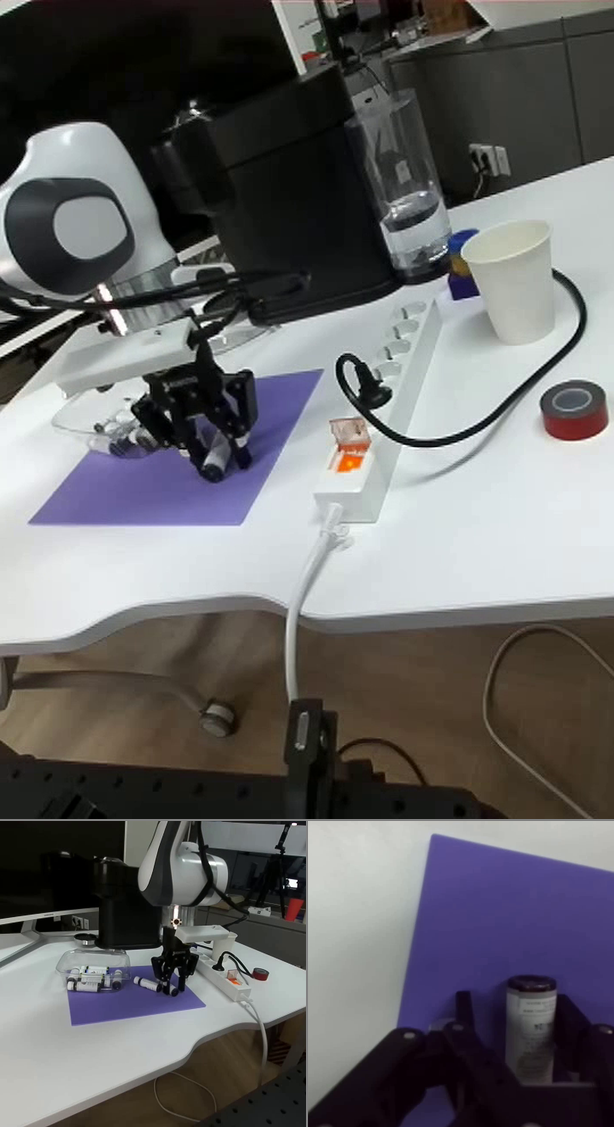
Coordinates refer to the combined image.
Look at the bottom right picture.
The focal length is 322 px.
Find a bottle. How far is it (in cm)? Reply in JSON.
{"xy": [531, 1027], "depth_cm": 15.5}
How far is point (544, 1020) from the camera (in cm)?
15.5
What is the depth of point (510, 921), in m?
0.165
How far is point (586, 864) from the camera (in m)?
0.161
